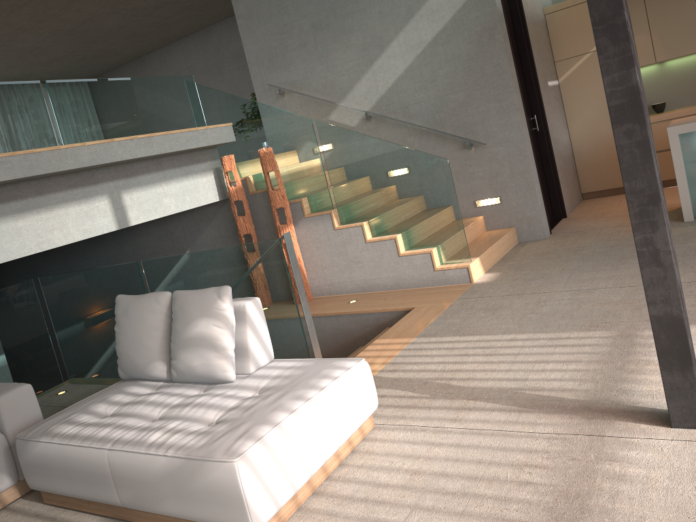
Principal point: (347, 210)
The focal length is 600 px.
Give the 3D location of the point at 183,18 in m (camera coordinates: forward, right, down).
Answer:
(10.47, -2.87, -3.36)

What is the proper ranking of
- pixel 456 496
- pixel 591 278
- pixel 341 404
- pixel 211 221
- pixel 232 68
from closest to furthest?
pixel 456 496, pixel 341 404, pixel 591 278, pixel 211 221, pixel 232 68

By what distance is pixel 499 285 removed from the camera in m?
5.03

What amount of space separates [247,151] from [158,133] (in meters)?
1.14

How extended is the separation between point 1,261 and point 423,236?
3.46 metres

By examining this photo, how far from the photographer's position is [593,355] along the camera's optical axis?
129 inches

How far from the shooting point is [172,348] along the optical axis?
10.8ft

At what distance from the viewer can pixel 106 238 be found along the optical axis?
309 inches

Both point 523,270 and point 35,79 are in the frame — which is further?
point 35,79

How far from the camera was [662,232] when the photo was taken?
2304mm

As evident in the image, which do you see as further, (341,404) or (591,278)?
(591,278)

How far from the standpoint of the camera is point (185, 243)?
7.11 m

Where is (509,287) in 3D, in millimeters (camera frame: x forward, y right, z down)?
(4924, 1323, 628)

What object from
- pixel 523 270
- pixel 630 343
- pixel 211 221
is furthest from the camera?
pixel 211 221

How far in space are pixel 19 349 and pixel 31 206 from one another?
1.24 metres

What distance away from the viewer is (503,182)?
21.1ft

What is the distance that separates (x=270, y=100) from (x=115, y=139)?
2.95 metres

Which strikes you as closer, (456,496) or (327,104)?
(456,496)

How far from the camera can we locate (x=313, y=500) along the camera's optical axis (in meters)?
2.55

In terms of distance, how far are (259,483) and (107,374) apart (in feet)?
10.3

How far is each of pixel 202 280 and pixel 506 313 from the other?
2.15 meters

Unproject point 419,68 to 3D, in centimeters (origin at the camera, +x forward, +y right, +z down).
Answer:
(664, 79, -157)

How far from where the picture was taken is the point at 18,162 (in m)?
4.39
